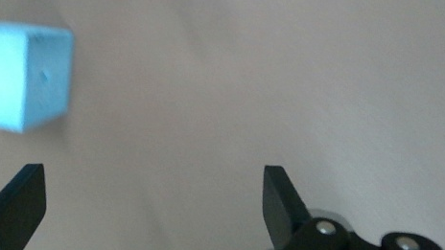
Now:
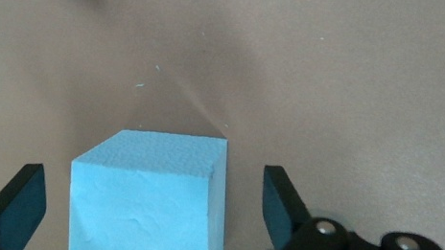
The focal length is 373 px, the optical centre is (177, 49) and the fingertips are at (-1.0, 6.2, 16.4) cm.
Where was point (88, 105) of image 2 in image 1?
out of view
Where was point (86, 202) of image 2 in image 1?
out of view
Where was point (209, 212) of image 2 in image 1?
[27, 60]
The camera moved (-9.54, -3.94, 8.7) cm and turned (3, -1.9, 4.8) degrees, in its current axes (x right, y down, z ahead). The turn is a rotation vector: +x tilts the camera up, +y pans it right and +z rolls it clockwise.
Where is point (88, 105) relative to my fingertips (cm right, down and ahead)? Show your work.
In image 1: out of view, so can't triangulate
Depth by eye ≈ 21.6 cm
Right of the camera = (x - centre x) · depth / focal length = (88 - 177) · 21.6 / 373 = -5.2 cm
Down from the camera = (y - centre y) · depth / focal length = (105 - 49) · 21.6 / 373 = 3.2 cm
Offset = (right, down, depth) - fingertips = (-5.2, 3.2, 21.6) - (-1.0, 6.2, 16.4) = (-4.2, -3.0, 5.2) cm
Between the fingers? no
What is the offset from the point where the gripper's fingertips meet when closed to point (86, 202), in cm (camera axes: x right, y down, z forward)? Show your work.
In image 1: out of view, so can't triangulate
Depth by eye ≈ 15.3 cm
Right of the camera = (x - centre x) · depth / focal length = (86 - 177) · 15.3 / 373 = -3.7 cm
Down from the camera = (y - centre y) · depth / focal length = (202 - 49) · 15.3 / 373 = 6.3 cm
Offset = (right, down, depth) - fingertips = (-3.7, 6.3, 15.3) - (-1.0, 6.2, 16.4) = (-2.7, 0.1, -1.1) cm
Between the fingers? maybe
